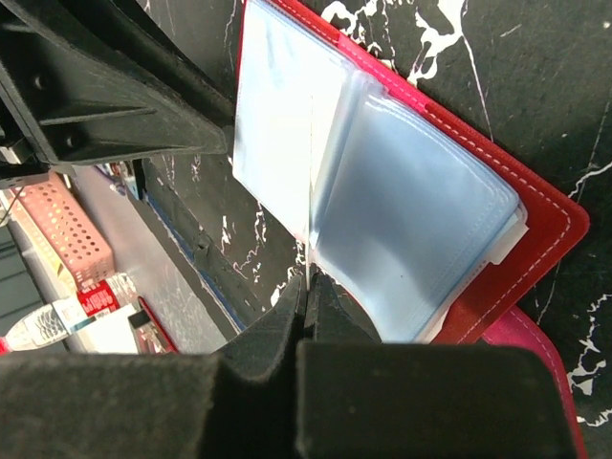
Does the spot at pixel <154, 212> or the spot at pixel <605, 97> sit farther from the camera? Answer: The spot at pixel <154, 212> is deeper.
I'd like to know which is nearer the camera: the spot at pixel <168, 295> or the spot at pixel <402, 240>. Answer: Should be the spot at pixel <402, 240>.
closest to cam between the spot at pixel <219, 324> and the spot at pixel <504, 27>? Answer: The spot at pixel <504, 27>, by the look of it.
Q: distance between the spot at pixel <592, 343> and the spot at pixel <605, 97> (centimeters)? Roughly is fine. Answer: It's about 7 cm.
